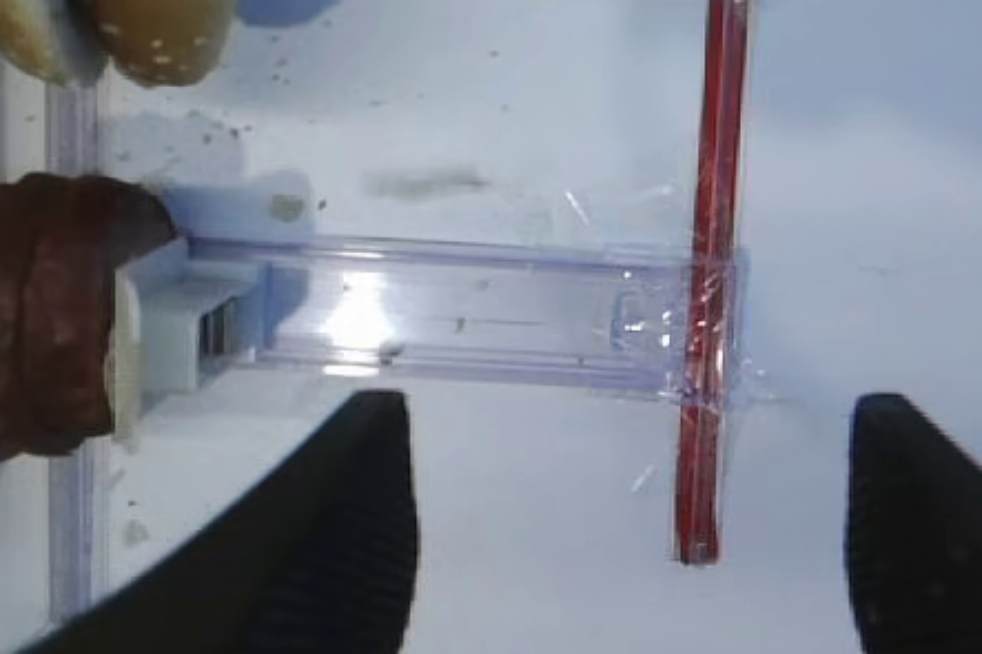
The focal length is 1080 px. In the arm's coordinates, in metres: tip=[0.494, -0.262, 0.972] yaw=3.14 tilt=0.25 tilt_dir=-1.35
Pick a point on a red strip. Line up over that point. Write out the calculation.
Red strip: at (719, 123)
Spot straight below the gripper: (662, 220)
Offset right in the image ≈ 0.014 m
Offset up in the image ≈ 0.025 m
Image right, in the arm's axes = (cos(yaw), sin(yaw)) = (cos(3.14), sin(3.14)) = (-1.000, 0.002)
Image up, in the arm's axes = (-sin(yaw), cos(yaw)) = (-0.002, -1.000)
Move = offset right × image right + offset up × image up = 0.014 × (-1.000, 0.002) + 0.025 × (-0.002, -1.000) = (-0.014, -0.025) m
Target = tip + move = (0.494, -0.262) + (-0.014, -0.025) = (0.480, -0.287) m
Distance to move = √((-0.014)² + (-0.025)²) = 0.029 m
Lined up to begin with (within 0.02 m)? 0.029 ≥ 0.02, so no
